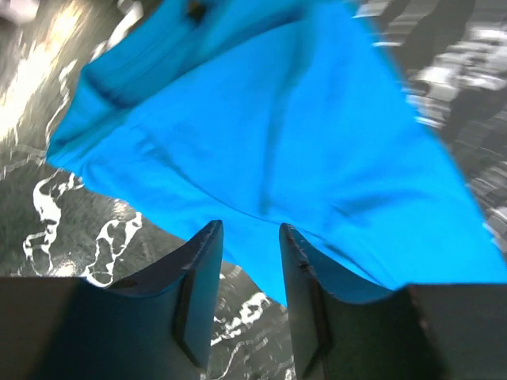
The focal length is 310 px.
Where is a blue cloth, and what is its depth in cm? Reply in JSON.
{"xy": [263, 116], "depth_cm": 23.0}
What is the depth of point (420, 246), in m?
0.34
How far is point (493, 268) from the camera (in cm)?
40.1
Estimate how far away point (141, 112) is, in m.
0.21
